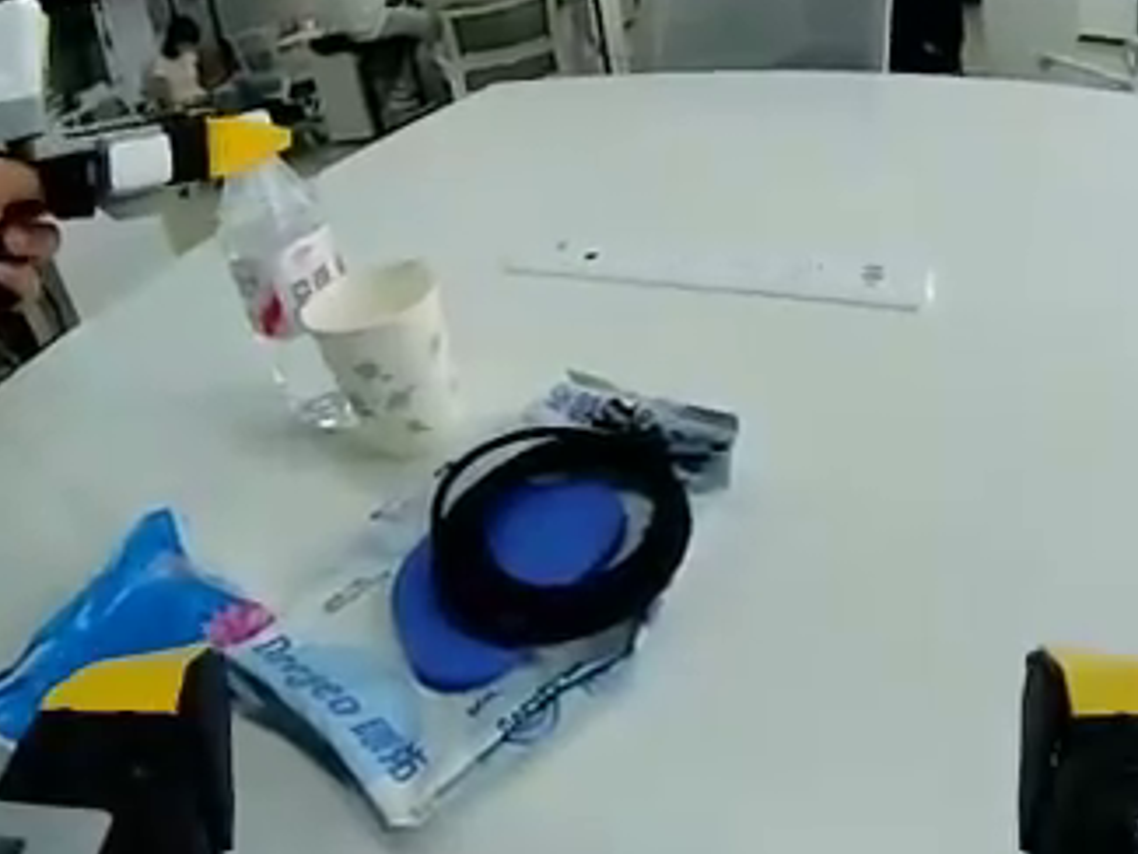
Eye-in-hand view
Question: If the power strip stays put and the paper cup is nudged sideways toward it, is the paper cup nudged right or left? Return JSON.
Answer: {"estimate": "right"}

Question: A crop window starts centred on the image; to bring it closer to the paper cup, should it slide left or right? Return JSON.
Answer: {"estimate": "left"}

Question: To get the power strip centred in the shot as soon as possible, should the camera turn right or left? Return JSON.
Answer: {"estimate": "right"}

